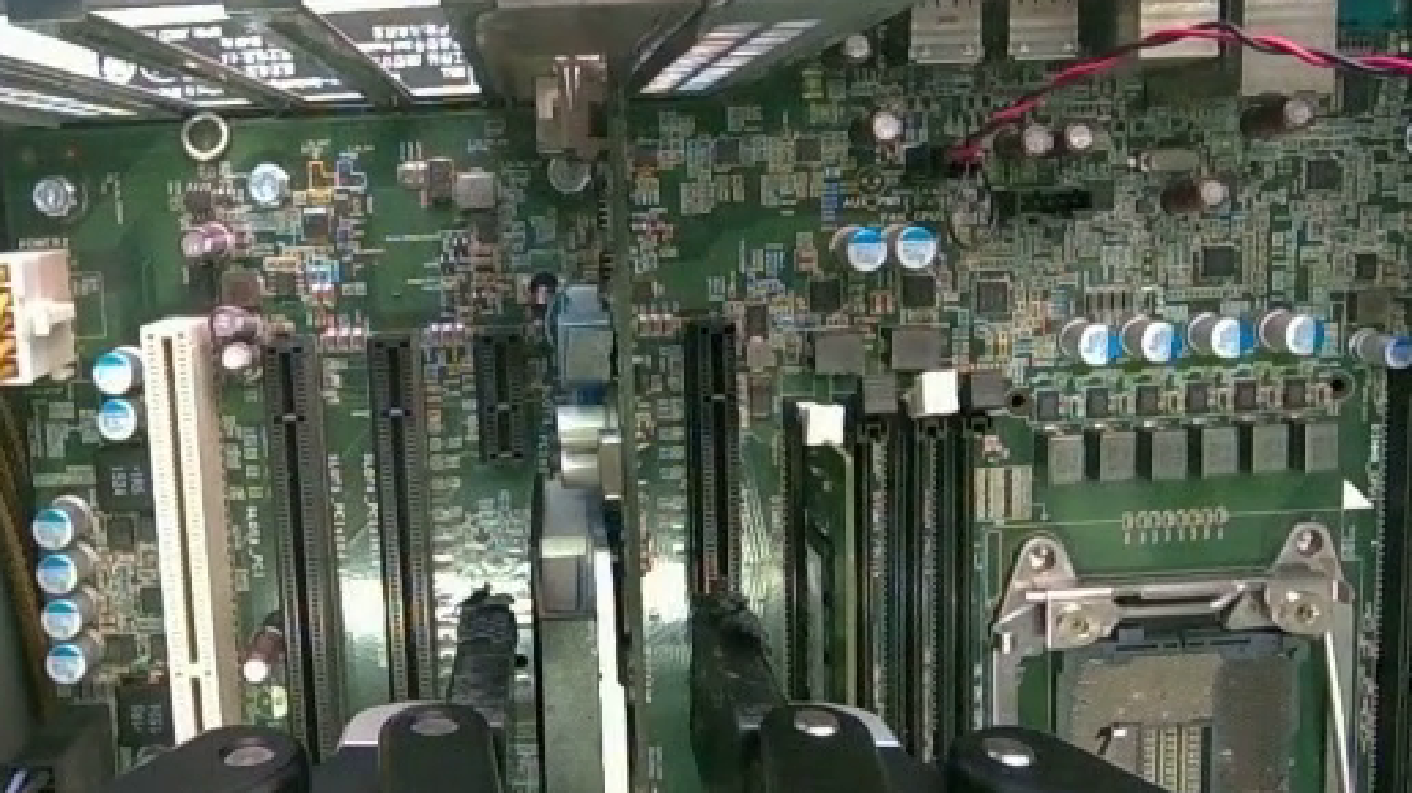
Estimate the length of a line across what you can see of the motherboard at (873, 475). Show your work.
Physical size ≈ 27.2 cm
Edge pixels: (49, 549), (1398, 428)
Size in the image = sqrt((1398 - 49)^2 + (549 - 428)^2) = 1354 px
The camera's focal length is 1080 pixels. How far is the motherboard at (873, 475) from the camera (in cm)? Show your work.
Depth = focal length * physical size / size in the image = 1080 * 27.2 / 1354 = 21.7 cm
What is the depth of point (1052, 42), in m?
0.194
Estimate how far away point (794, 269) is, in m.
0.211
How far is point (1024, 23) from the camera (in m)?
0.193
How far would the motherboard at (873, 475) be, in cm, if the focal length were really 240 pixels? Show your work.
Depth = focal length * physical size / size in the image = 240 * 27.2 / 1354 = 4.8 cm
